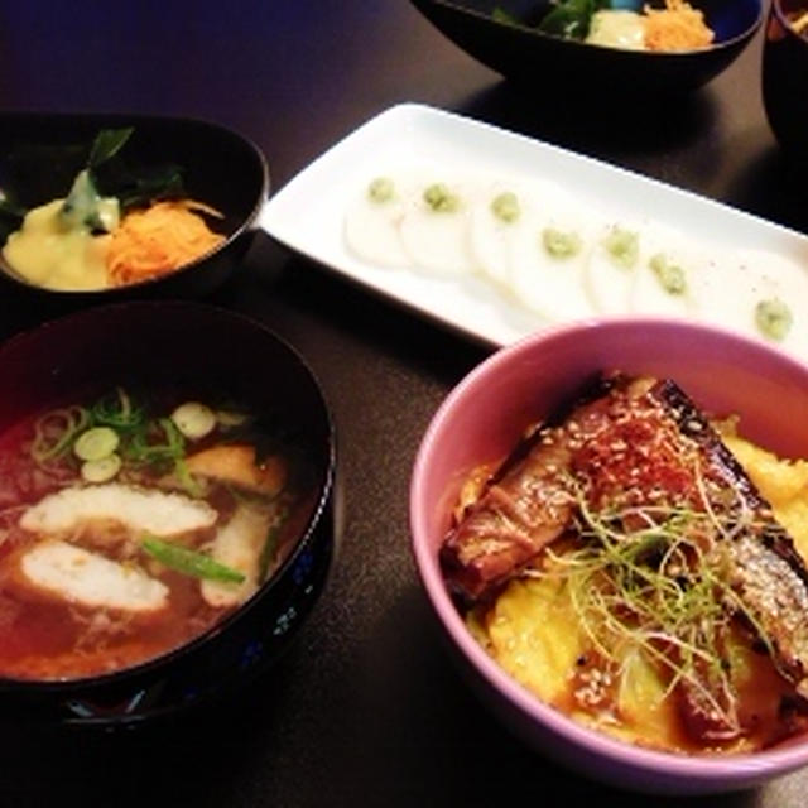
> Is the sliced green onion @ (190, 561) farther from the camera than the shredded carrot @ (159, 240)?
No
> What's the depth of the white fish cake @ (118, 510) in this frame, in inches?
About 19.2 in
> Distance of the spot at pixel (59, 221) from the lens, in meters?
About 0.583 m
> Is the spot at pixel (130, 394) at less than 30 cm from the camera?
No
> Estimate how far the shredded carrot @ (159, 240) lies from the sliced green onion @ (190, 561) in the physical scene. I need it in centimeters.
About 15.7 cm
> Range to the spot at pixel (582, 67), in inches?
About 25.5 in
